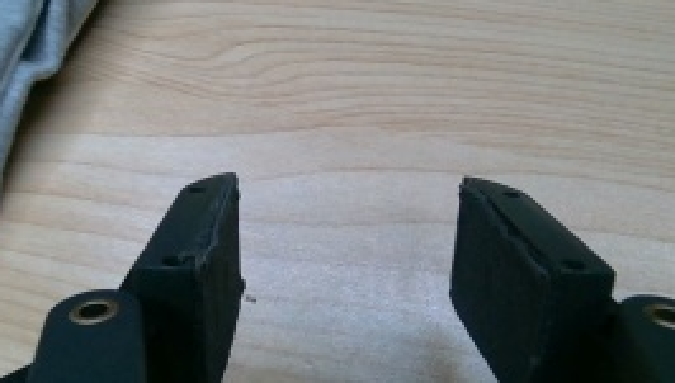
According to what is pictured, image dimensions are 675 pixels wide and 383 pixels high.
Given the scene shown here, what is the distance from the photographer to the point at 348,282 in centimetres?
13.0

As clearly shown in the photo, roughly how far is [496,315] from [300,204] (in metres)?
0.07

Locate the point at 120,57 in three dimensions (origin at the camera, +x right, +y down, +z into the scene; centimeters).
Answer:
(-7.2, -4.4, 17.8)

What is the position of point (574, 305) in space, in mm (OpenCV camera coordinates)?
(30, 15, 72)

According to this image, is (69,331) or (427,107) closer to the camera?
(69,331)

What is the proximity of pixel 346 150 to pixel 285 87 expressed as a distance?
1.22 inches

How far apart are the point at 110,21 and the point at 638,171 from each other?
0.17 m

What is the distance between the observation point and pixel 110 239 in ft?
0.46

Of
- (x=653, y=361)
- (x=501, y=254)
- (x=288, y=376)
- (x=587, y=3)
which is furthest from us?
(x=587, y=3)

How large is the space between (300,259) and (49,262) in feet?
0.21

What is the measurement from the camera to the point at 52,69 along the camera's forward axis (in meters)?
0.16

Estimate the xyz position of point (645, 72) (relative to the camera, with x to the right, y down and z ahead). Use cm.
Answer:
(8.8, -3.4, 16.3)

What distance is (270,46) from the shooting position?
6.96 inches

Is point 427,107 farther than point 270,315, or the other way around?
point 427,107

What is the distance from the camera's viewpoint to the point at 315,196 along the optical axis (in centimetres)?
14.4

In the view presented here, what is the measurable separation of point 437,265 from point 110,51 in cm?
12.7

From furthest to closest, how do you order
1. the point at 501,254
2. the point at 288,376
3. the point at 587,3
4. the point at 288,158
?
the point at 587,3 → the point at 288,158 → the point at 288,376 → the point at 501,254

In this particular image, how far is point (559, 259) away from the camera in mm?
74

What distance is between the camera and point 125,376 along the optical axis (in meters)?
0.06

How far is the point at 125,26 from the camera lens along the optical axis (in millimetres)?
186

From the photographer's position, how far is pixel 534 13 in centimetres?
18.0

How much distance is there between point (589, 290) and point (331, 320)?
0.213ft
